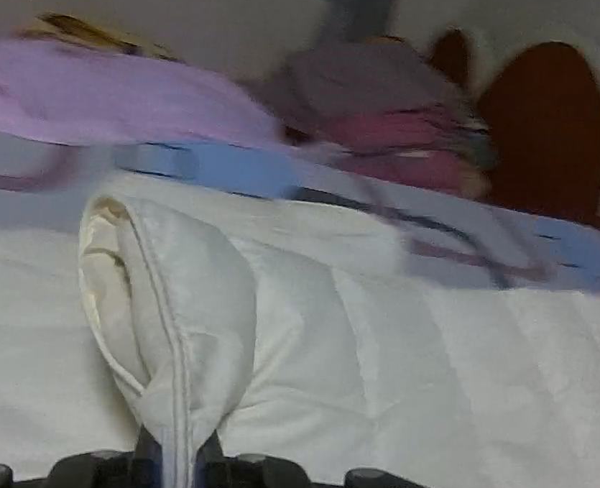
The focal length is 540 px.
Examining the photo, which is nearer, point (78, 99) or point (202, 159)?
point (202, 159)

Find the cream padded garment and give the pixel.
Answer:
(409, 336)

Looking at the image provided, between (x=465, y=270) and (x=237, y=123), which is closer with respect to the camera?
(x=465, y=270)

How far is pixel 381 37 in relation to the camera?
1831mm

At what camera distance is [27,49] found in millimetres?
666

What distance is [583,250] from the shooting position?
746mm

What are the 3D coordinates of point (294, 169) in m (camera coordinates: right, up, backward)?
(-0.005, 0.080, -0.580)

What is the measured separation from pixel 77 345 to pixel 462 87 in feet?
5.912

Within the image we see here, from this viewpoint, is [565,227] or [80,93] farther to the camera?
[565,227]

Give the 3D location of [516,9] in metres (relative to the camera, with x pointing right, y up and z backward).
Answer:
(0.791, 0.820, -1.641)

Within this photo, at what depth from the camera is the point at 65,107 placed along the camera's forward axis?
21.82 inches

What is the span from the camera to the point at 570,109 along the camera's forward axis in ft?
4.449

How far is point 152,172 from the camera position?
470mm

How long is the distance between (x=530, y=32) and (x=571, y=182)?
1.691ft

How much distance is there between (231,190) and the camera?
490 mm

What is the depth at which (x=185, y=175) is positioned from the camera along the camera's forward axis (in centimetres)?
48.7

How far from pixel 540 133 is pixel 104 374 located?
152.3 cm

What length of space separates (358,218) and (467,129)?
122.2cm
